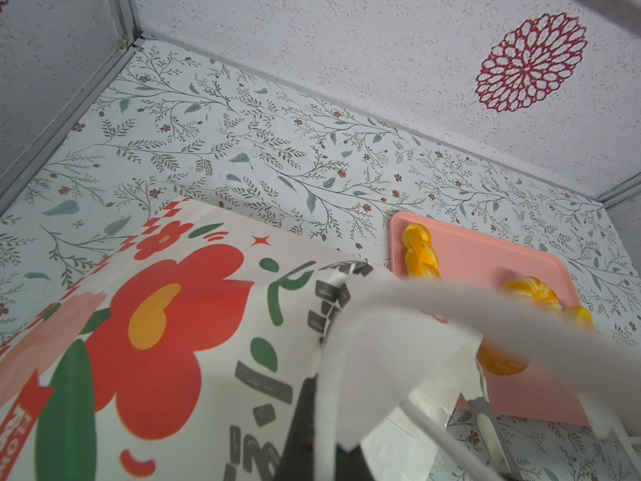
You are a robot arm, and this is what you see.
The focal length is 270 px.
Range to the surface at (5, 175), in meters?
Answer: 0.362 meters
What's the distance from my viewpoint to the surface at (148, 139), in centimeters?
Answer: 39.6 centimeters
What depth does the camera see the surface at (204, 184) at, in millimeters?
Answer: 389 millimeters
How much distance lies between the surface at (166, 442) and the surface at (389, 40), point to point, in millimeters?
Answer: 608 millimeters
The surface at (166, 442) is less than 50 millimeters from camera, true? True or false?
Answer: false
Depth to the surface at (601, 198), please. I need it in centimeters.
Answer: 73.3 centimeters
